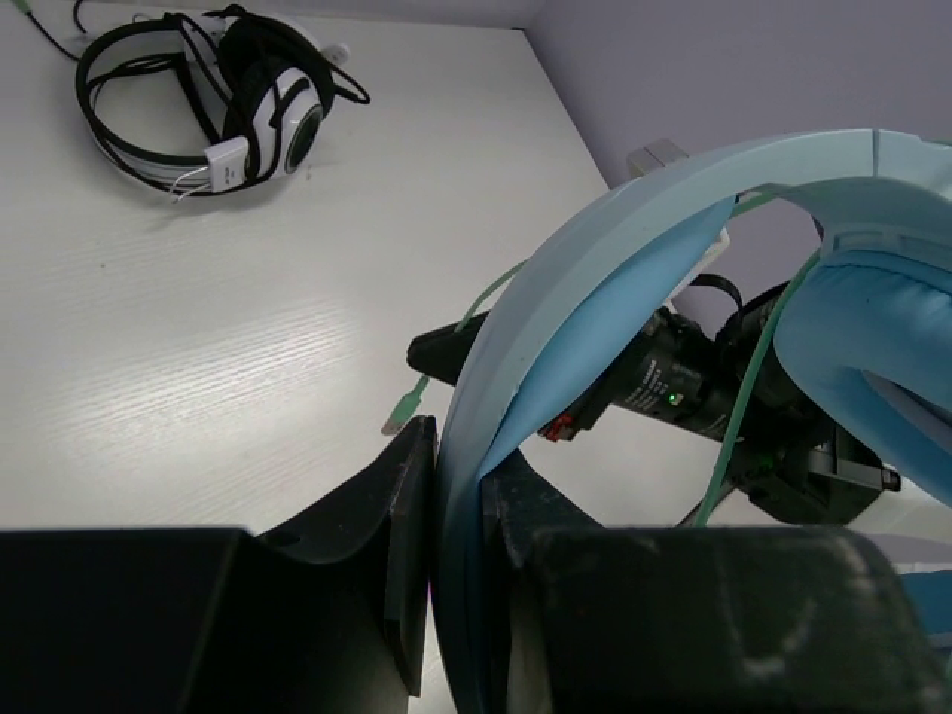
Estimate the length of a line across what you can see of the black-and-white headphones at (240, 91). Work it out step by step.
Real span ≈ 20.1 cm
Edge pixels: (93, 132), (337, 65)
Apparent span = √((337 − 93)² + (132 − 65)²) = 253 px
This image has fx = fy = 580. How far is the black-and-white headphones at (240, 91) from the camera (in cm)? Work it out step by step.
Depth = focal length × real span / apparent span = 580 × 20.1 / 253 = 46.1 cm
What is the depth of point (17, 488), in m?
0.36
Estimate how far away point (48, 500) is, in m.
0.36
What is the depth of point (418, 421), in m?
0.14
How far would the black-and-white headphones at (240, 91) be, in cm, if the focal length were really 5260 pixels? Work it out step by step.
Depth = focal length × real span / apparent span = 5260 × 20.1 / 253 = 417.9 cm
